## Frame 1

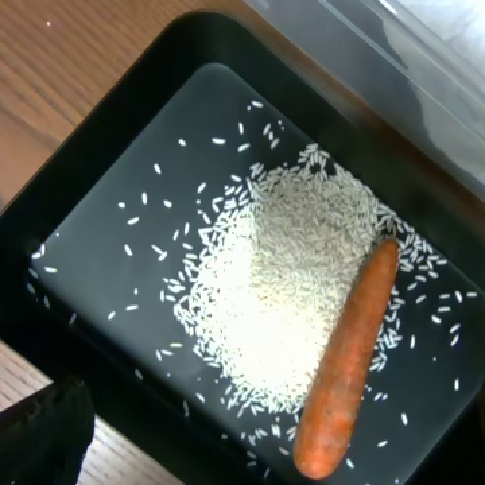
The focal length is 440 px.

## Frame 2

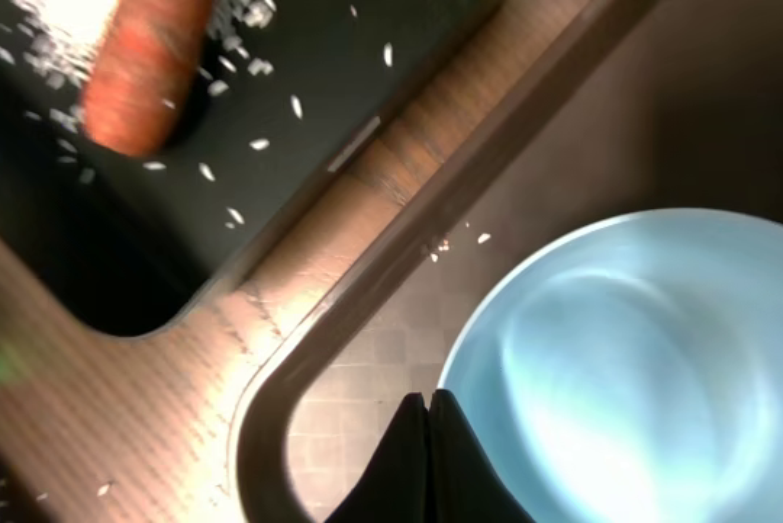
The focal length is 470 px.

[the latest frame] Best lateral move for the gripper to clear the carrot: right.
